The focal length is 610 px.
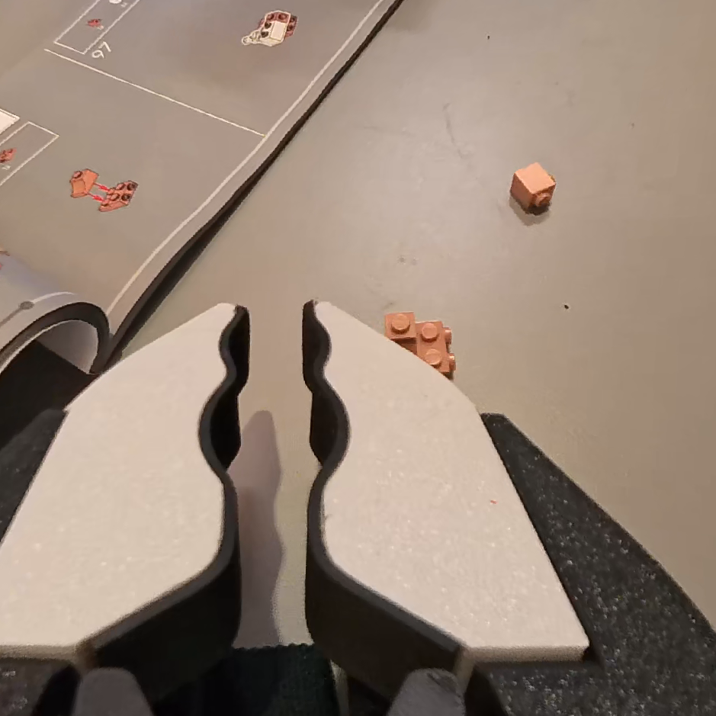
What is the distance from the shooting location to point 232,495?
0.078 meters

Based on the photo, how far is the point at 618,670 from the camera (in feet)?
0.213

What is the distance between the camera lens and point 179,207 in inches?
7.83

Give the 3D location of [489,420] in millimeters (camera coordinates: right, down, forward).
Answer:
(19, 10, 97)

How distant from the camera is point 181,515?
7.4cm

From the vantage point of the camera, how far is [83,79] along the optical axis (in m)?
0.234

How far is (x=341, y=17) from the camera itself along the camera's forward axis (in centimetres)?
24.0

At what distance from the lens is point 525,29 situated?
23.4 centimetres

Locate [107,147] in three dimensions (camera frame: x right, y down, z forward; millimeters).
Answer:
(-93, -77, 214)

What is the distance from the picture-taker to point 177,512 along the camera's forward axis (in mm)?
75

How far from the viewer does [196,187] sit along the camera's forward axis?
203 mm
